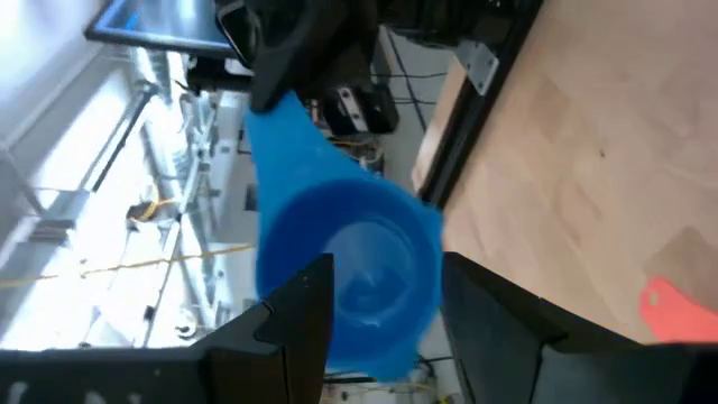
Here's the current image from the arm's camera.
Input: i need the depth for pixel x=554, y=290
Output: approx. 36 cm
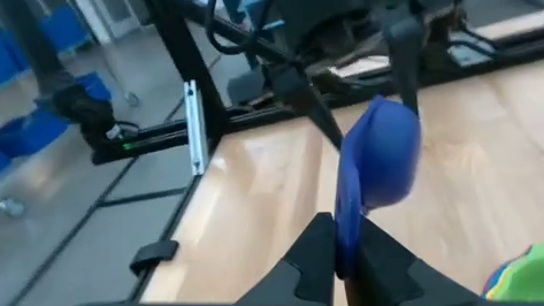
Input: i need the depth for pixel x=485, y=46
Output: approx. 51 cm
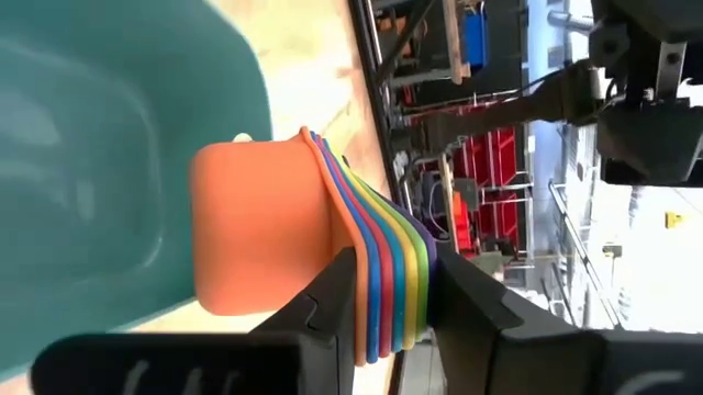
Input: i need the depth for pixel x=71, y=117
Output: approx. 19 cm
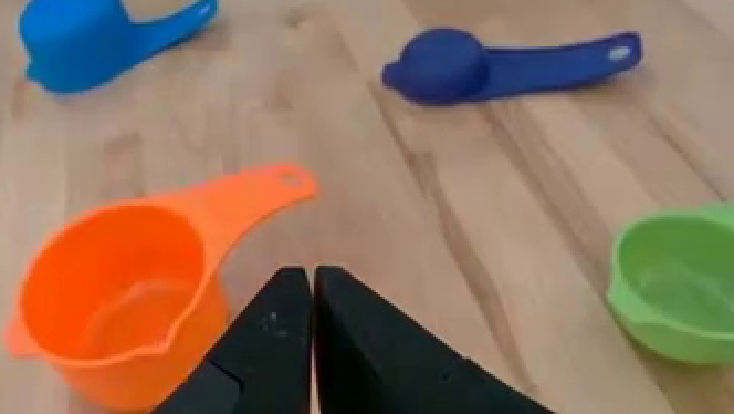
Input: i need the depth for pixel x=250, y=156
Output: approx. 40 cm
